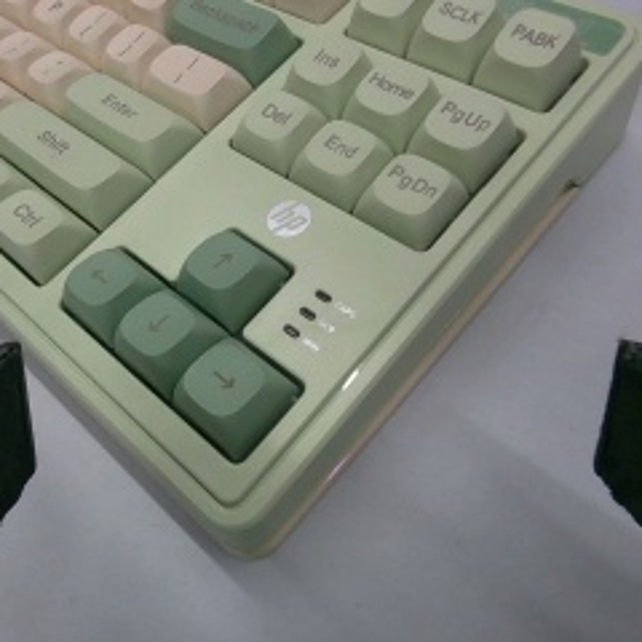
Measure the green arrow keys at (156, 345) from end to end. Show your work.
Actual size ~ 1.6 cm
Opposite edges: (134, 370), (190, 309)
Apparent size = sqrt((190 - 134)**2 + (370 - 309)**2) = 83 px
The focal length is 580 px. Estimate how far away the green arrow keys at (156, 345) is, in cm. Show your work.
Distance = focal length * actual size / apparent size = 580 * 1.6 / 83 = 11.2 cm
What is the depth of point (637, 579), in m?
0.108
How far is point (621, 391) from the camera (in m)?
0.080
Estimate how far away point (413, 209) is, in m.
0.118
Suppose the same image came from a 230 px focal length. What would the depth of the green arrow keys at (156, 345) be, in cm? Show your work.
Distance = focal length * actual size / apparent size = 230 * 1.6 / 83 = 4.4 cm
